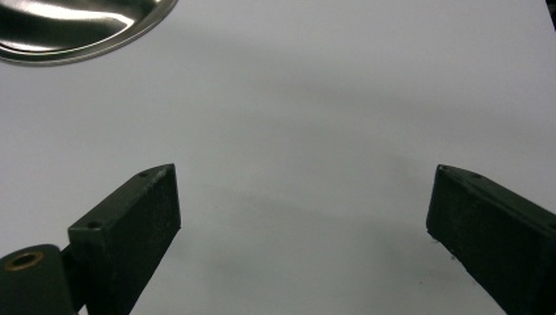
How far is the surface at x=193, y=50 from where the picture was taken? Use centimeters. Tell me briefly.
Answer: 16.9 cm from the camera.
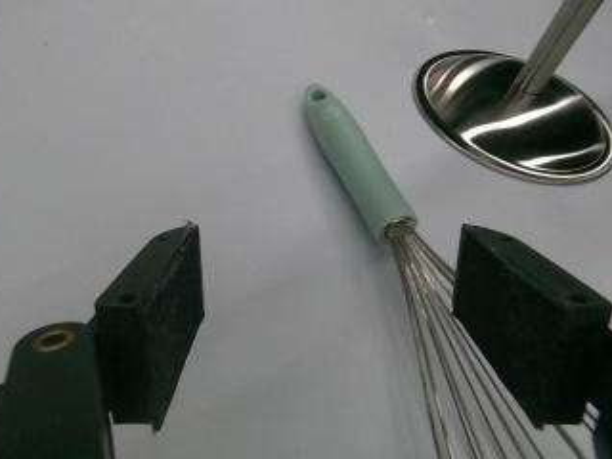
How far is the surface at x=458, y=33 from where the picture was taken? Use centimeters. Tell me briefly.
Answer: 36.9 cm from the camera.
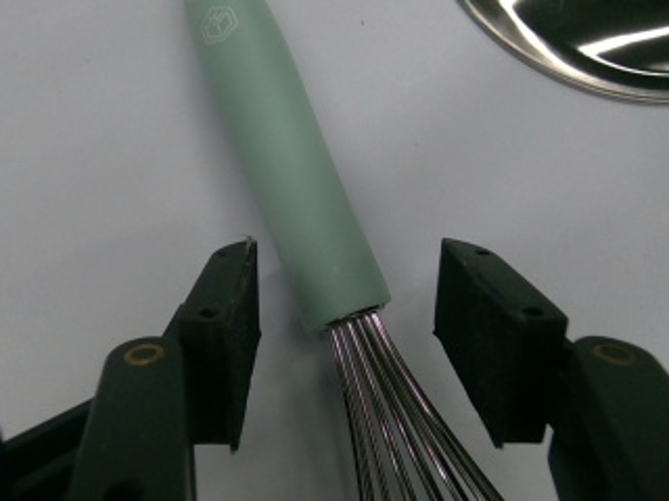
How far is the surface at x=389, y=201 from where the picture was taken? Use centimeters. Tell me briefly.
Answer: 13.7 cm from the camera.
